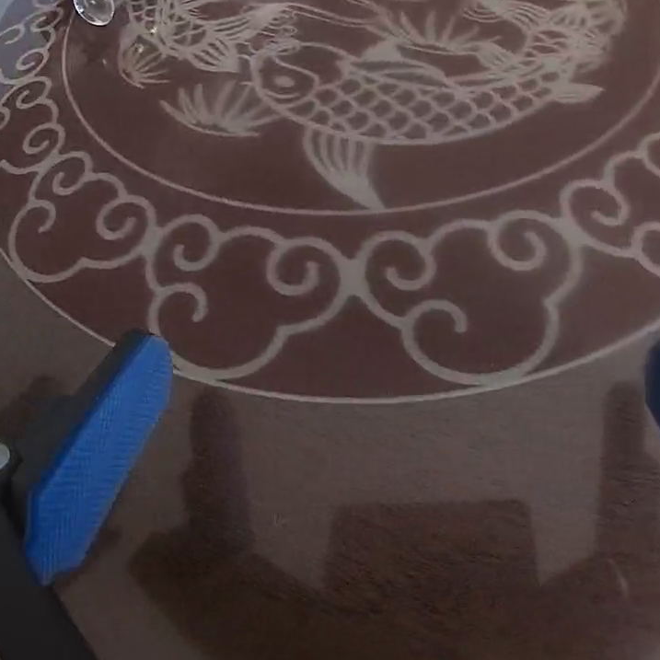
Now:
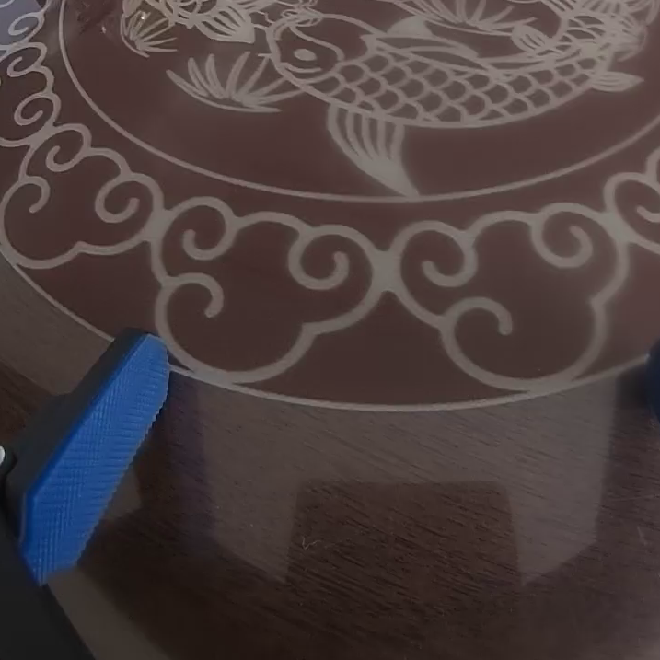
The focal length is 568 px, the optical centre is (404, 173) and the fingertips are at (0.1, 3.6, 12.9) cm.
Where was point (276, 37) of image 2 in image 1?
[259, 65]
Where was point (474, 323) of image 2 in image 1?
[432, 323]
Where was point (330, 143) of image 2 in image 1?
[305, 162]
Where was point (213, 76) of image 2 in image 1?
[201, 104]
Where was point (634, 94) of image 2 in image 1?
[595, 104]
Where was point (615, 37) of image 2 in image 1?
[579, 49]
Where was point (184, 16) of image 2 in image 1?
[176, 48]
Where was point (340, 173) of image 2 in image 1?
[314, 189]
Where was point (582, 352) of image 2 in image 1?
[534, 348]
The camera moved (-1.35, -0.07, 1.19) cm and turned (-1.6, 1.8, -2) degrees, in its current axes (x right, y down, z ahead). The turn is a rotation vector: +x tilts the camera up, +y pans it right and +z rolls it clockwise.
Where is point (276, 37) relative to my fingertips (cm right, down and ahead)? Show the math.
In image 1: (259, 65)
Lens distortion: small
Corrected for the turn = (259, 65) rotated by (1.6, -1.8, 2) degrees = (243, 42)
Parallax in x = 243 − 276 = -33 px
Pixels from centre = 243 − 404 = -161 px
Depth = (focal length × move right − pixels from centre × move ahead) ÷ parallax = (568 × (-1.35) − (-161) × 1.19) ÷ (-33) = (-766.8 − (-191.59)) ÷ (-33) = -575.21 ÷ (-33) = 17.4 cm
Right of the camera ≈ -4.1 cm
Down from the camera ≈ -4.3 cm
Offset = (right, down, depth) − fingertips = (-4.1, -4.3, 17.4) − (0.1, 3.6, 12.9) = (-4.2, -7.9, 4.5) cm
Would the fingertips close on that exact spot? no
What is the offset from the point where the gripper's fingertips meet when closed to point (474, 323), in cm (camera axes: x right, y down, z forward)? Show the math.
In image 1: (432, 323)
Lens distortion: small
Corrected for the turn = (432, 323) rotated by (1.6, -1.8, 2) degrees = (409, 307)
Parallax in x = 409 − 474 = -65 px
Pixels from centre = 409 − 404 = 5 px
Depth = (focal length × move right − pixels from centre × move ahead) ÷ parallax = (568 × (-1.35) − 5 × 1.19) ÷ (-65) = (-766.8 − 5.95) ÷ (-65) = -772.75 ÷ (-65) = 11.9 cm
Right of the camera = (x − centre x) × depth ÷ focal length = (474 − 404) × 11.9 ÷ 568 = 1.5 cm
Down from the camera = (y − centre y) × depth ÷ focal length = (323 − 173) × 11.9 ÷ 568 = 3.1 cm
Offset = (right, down, depth) − fingertips = (1.5, 3.1, 11.9) − (0.1, 3.6, 12.9) = (1.4, -0.5, -1.0) cm
Would the fingertips close on that exact spot? yes
